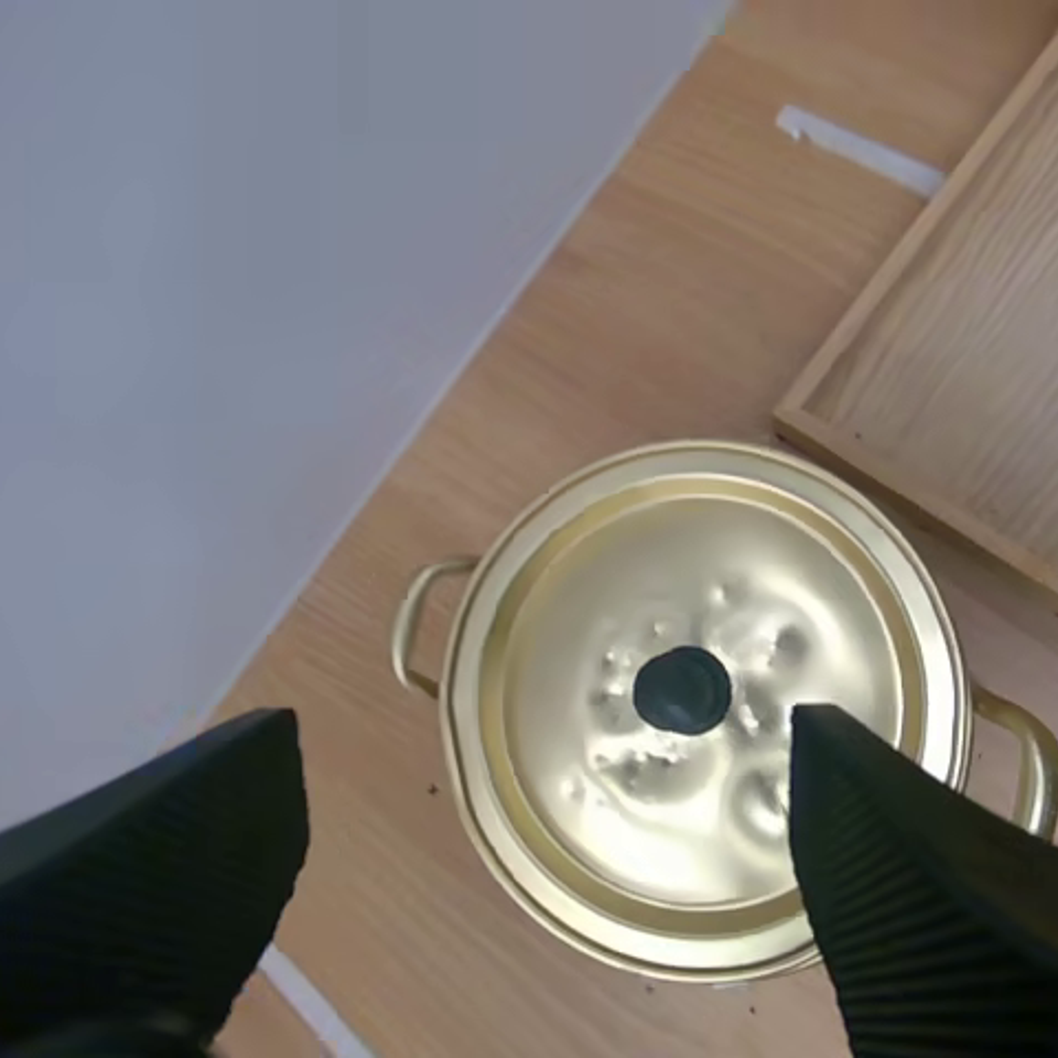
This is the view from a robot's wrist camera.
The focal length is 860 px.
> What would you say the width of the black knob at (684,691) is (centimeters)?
2.9
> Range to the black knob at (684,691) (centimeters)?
25.2
